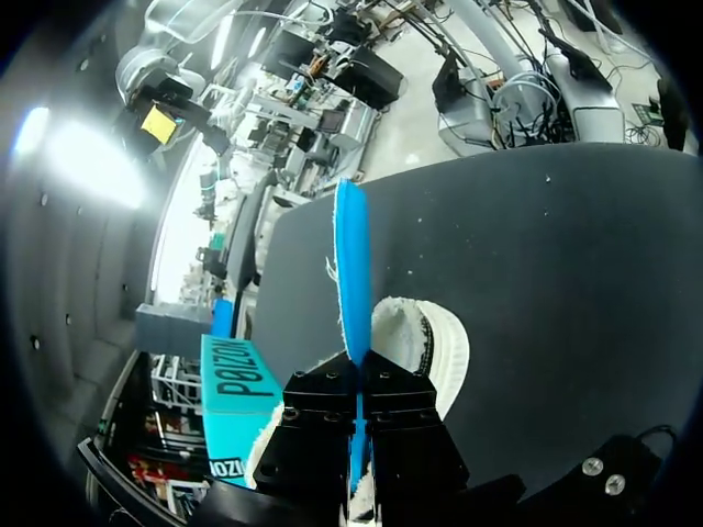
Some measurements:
Please report the distance between the lens and the point at [247, 179]. Round it. Reply in plain English. From the viewpoint of this photo, the point at [247, 179] is 394 cm away.
Which has the larger distance to the camera, the insole near [352, 258] or the point at [183, 237]? Reply in plain English. Looking at the insole near [352, 258] and the point at [183, 237], the one further back is the point at [183, 237].
how far behind the point at [468, 427], depth-wise, is the point at [502, 146]? Round it. Reply in plain English. The point at [502, 146] is more remote from the camera than the point at [468, 427] by 56 cm.
How far apart are the point at [330, 87] and the insole near [352, 258] in real space, point to point? Round it. Reply in plain English. From the point at [330, 87] to the insole near [352, 258] it is 408 cm.
